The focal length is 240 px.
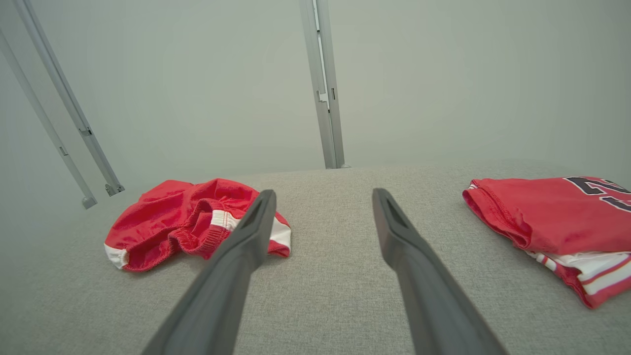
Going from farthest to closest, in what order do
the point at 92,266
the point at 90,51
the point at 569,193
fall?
the point at 90,51 > the point at 92,266 > the point at 569,193

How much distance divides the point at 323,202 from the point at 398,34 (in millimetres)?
553

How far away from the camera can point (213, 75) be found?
81.1cm

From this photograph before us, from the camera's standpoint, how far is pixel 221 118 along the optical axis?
0.872 metres

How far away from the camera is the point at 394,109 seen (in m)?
0.752

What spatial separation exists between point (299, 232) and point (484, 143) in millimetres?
697

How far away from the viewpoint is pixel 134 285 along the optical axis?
0.305m

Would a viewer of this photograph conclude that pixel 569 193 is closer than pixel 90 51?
Yes

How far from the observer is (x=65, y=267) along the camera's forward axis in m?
0.362

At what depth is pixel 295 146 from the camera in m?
0.865

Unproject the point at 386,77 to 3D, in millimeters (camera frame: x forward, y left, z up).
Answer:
(717, -214, 295)

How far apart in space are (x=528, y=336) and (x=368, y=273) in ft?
0.461

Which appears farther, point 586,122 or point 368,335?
point 586,122

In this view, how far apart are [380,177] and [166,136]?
0.880 m

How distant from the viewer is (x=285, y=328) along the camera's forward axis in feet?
0.750

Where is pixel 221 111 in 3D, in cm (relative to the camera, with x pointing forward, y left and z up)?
(86.1, 32.9, 23.3)

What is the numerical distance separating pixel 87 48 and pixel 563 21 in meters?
1.495

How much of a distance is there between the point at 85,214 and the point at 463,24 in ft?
3.406

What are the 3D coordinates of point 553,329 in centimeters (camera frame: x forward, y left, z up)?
(18.9, -19.7, -12.5)

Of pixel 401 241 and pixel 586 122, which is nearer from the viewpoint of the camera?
pixel 401 241

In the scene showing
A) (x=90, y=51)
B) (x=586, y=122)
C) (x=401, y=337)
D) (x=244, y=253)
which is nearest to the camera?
(x=244, y=253)

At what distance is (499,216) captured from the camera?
0.942ft

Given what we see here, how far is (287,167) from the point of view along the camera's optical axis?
2.981ft
